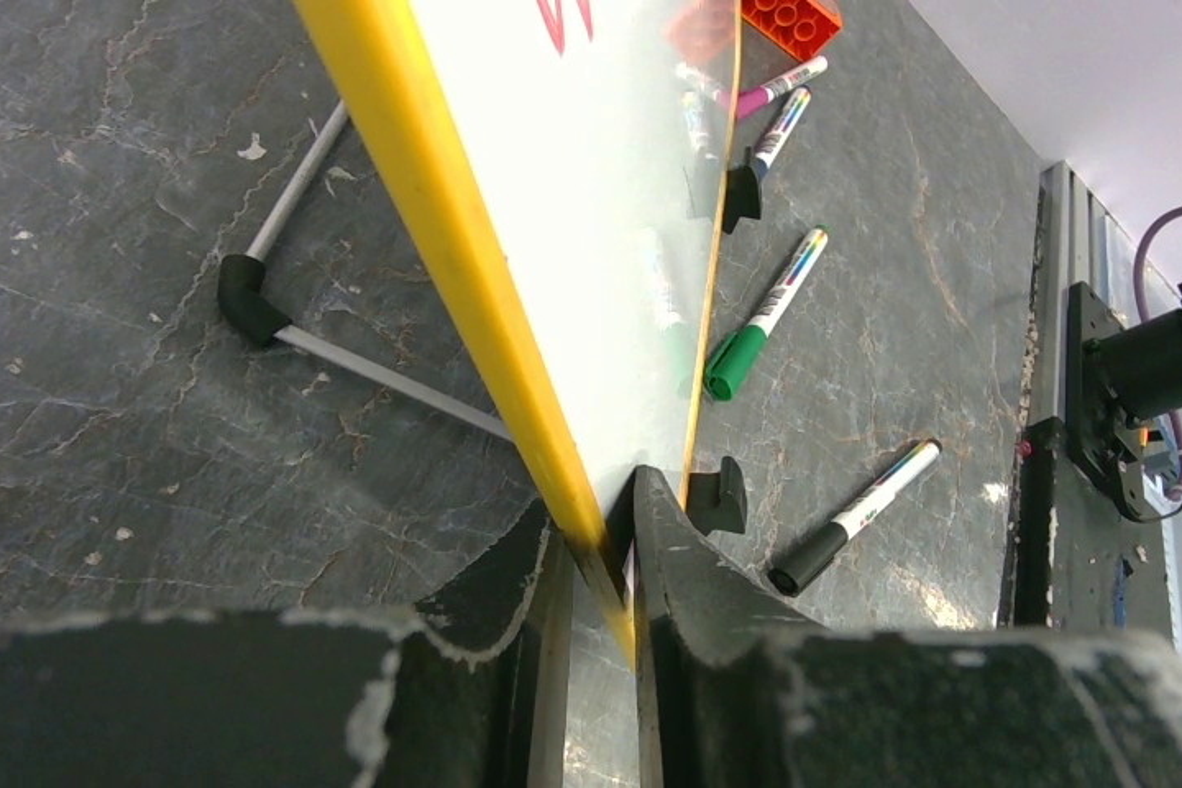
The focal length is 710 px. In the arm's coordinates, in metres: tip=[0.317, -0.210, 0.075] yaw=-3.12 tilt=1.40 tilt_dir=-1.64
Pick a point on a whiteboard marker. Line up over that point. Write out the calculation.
Whiteboard marker: pixel (806, 562)
Spot straight below the gripper: (602, 484)
Error right in the image ≈ 0.123 m
Error up in the image ≈ 0.016 m (as if seen from straight overhead; perspective puts the point's pixel below the landing spot)
Image right, in the arm's axes = (cos(yaw), sin(yaw)) = (cos(-3.12), sin(-3.12)) = (-1.000, -0.022)
Image up, in the arm's axes = (-sin(yaw), cos(yaw)) = (0.022, -1.000)
Move = error right × image right + error up × image up = 0.123 × (-1.000, -0.022) + 0.016 × (0.022, -1.000) = (-0.123, -0.019) m
Goal = tip + move = (0.317, -0.210) + (-0.123, -0.019) = (0.194, -0.229) m
Distance to move = √((-0.123)² + (-0.019)²) = 0.124 m
Lined up already (within 0.02 m)? 0.124 ≥ 0.02, so no
